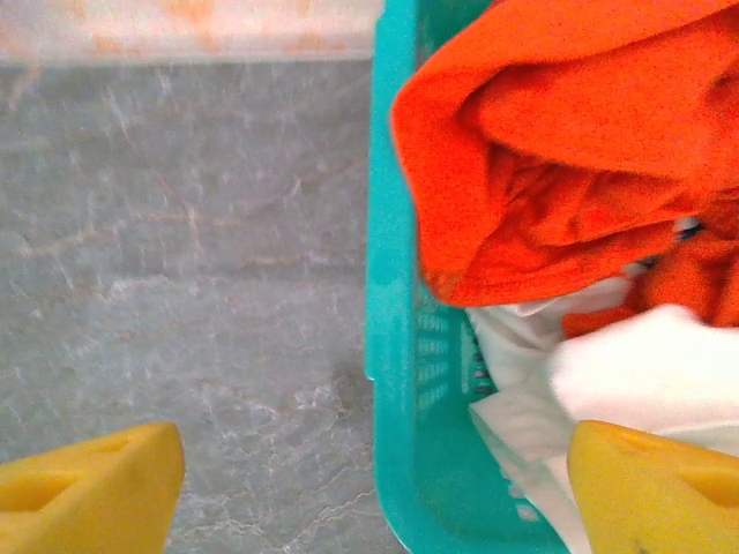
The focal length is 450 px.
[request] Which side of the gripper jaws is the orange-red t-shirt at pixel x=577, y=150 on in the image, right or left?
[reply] Right.
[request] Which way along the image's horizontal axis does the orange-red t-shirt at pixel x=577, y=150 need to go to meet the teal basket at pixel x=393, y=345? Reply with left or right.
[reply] Left.
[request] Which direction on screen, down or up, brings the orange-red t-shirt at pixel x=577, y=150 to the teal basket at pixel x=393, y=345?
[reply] Down.
